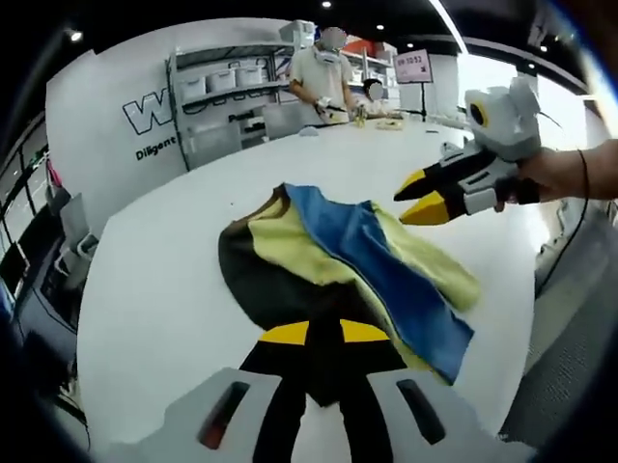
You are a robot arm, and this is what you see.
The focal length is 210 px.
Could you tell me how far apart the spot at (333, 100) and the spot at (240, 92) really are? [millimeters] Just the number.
1489
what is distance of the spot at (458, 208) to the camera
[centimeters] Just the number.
14.7
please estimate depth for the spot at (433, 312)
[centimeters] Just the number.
15.5
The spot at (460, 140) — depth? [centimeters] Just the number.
88.5
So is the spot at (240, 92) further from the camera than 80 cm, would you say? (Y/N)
Y
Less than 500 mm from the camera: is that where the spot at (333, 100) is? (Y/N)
N
